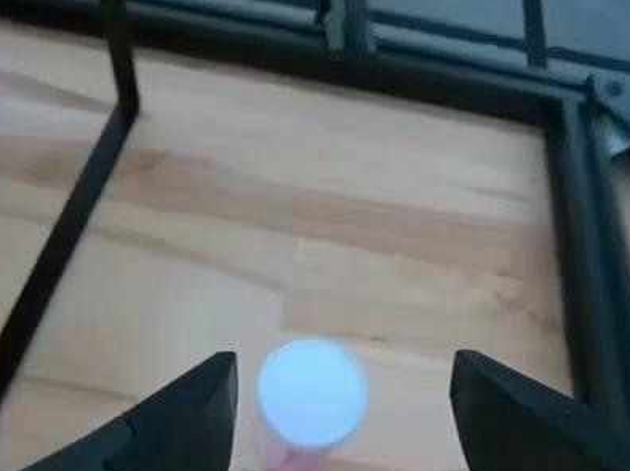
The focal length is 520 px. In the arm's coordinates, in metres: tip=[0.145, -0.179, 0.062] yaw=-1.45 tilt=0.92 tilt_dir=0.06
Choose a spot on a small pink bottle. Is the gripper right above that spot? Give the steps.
Small pink bottle: pixel (309, 391)
Where the gripper would land: (337, 403)
Offset right in the picture ≈ -0.007 m
Offset up in the picture ≈ 0.003 m
Picture right, in the arm's axes = (cos(yaw), sin(yaw)) = (cos(-1.45), sin(-1.45)) = (0.121, -0.993)
Picture up, in the arm's axes = (-sin(yaw), cos(yaw)) = (0.993, 0.121)
Move = offset right × picture right + offset up × picture up = -0.007 × (0.121, -0.993) + 0.003 × (0.993, 0.121) = (0.002, 0.007) m
Goal = tip + move = (0.145, -0.179) + (0.002, 0.007) = (0.147, -0.172) m
Distance to move = √(0.002² + 0.007²) = 0.007 m
Lined up (within 0.02 m)? 0.007 < 0.02, so yes
